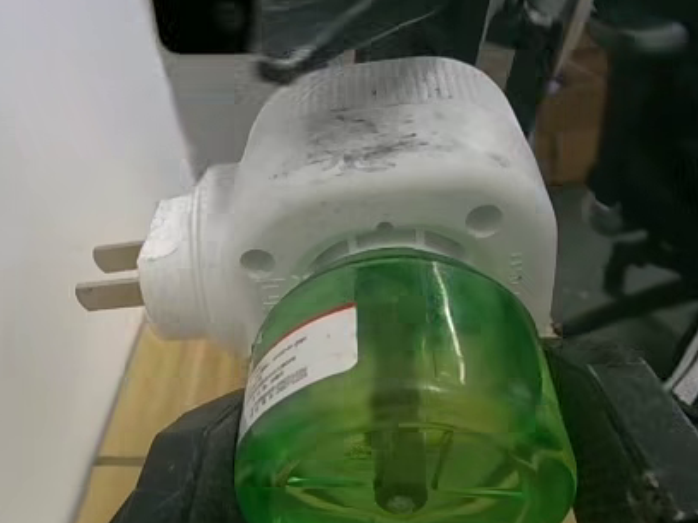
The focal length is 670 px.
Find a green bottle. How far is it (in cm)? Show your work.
Position in the image: (459, 419)
Edges: (243, 417), (560, 417)
Span in pixels = 560 - 243 = 317 px
Actual span ≈ 3.7 cm
Distance from the camera = focal length × actual span / span in pixels = 670 × 3.7 / 317 = 7.8 cm
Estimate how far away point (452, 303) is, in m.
0.084
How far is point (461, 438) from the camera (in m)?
0.076
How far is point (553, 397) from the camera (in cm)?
8.3
